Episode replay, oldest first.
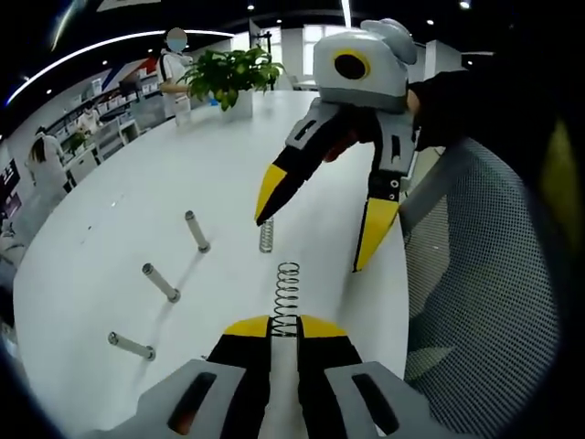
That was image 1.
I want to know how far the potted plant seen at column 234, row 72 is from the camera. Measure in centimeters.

49.4 cm.

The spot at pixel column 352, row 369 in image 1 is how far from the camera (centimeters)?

5.3 cm.

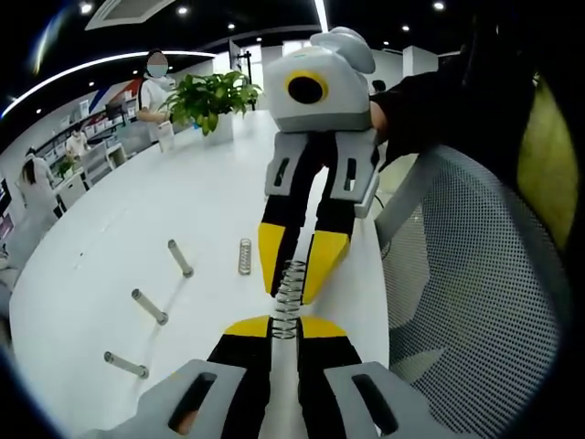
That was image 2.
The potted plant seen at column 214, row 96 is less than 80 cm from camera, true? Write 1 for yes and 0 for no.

1

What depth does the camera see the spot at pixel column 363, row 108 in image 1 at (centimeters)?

13.2 cm.

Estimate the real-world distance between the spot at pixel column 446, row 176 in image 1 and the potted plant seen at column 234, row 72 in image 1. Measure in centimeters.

68.6 cm.

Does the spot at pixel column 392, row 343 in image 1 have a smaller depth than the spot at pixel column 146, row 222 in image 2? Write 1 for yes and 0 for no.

1

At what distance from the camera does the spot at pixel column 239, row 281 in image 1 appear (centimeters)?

19.8 cm.

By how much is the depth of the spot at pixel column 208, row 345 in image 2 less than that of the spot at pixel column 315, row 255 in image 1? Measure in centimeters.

6.1 cm.

